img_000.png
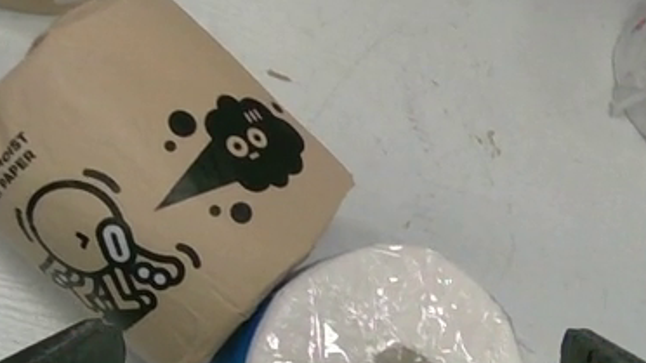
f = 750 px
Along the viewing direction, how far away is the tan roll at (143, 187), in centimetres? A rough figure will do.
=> About 25 cm.
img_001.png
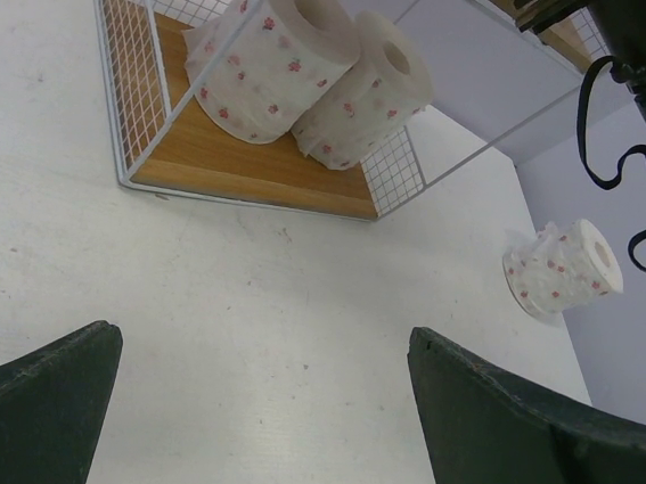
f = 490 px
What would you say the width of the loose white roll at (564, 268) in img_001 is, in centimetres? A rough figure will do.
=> About 15 cm.
